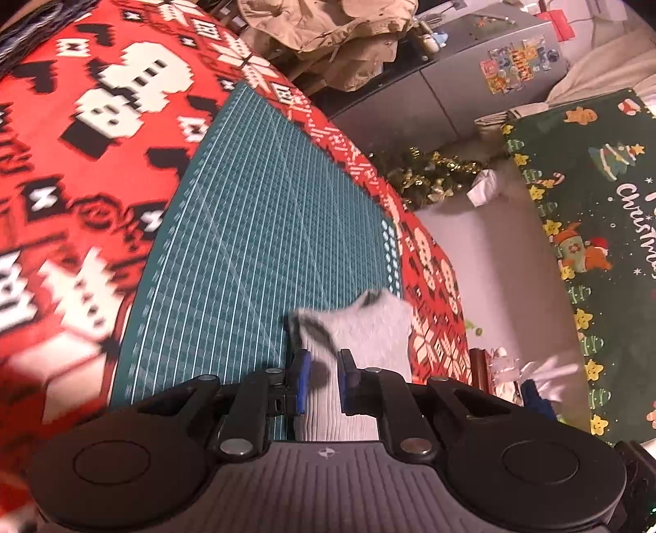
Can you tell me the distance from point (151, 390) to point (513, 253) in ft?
4.55

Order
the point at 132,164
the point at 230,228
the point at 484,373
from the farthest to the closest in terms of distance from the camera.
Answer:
1. the point at 484,373
2. the point at 230,228
3. the point at 132,164

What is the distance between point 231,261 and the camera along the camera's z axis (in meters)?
0.19

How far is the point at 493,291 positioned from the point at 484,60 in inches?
44.90

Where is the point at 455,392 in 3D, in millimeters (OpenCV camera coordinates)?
(39, 32, 85)

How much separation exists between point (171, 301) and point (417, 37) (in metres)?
1.62

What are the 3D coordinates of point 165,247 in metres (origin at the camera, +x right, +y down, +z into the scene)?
(-0.090, -0.022, 0.151)

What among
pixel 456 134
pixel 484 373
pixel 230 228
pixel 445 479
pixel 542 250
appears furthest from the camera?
pixel 456 134

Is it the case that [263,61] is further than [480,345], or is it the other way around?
[480,345]

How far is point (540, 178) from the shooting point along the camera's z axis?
1005mm

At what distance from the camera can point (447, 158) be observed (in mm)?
1398

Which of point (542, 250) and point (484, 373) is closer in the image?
point (484, 373)

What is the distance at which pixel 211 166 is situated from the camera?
19.4 centimetres

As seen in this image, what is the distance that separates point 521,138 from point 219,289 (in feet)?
4.89

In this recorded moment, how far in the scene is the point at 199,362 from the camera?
0.15 m

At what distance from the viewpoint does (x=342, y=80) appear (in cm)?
95.8

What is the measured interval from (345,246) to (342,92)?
1.50m

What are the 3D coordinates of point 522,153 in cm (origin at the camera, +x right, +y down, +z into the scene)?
(87.8, -60.4, 107.7)

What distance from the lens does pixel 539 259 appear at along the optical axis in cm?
105.4

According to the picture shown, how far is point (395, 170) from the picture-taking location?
1533mm

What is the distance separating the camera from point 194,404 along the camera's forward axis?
0.239ft

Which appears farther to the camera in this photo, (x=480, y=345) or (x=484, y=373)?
(x=480, y=345)

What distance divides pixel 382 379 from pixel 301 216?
0.20 meters
